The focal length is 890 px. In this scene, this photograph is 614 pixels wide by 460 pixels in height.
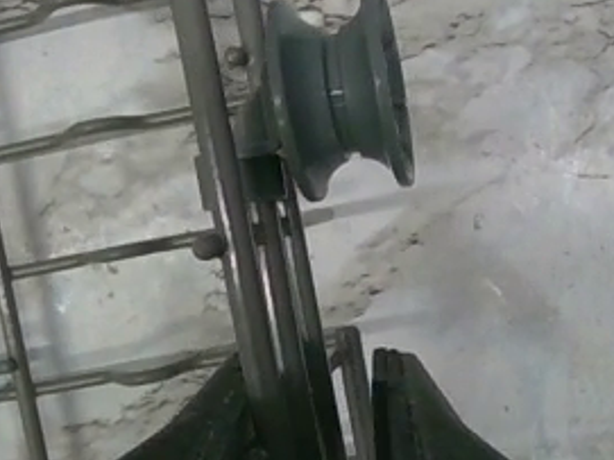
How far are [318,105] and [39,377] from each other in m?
0.14

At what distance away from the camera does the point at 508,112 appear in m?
0.21

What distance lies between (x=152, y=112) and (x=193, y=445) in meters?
0.13

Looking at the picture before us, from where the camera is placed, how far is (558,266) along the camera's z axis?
0.21m

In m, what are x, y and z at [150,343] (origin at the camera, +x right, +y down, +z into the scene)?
(-0.039, 0.028, 0.224)

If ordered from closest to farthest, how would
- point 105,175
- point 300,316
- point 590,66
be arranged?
1. point 300,316
2. point 590,66
3. point 105,175

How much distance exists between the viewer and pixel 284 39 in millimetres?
119

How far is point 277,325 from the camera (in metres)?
0.12

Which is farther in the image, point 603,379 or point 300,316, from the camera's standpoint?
point 603,379

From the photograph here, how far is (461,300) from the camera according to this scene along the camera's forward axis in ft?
0.69

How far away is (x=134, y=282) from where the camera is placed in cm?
22.3

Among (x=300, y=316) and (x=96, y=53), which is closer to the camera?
(x=300, y=316)

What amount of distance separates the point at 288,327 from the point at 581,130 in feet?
0.36

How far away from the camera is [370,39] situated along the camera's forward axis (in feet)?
0.39

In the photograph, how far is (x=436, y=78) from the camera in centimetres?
20.8

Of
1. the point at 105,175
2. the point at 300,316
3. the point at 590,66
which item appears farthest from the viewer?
the point at 105,175

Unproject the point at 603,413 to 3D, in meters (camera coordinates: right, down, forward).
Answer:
(0.071, 0.044, 0.207)

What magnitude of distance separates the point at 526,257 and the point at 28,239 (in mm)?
123

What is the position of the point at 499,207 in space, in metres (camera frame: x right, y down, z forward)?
(0.046, -0.005, 0.208)

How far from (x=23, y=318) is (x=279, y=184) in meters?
0.13

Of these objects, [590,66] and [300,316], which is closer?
[300,316]

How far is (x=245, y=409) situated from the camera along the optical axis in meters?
0.12

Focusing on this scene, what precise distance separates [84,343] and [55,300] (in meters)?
0.01
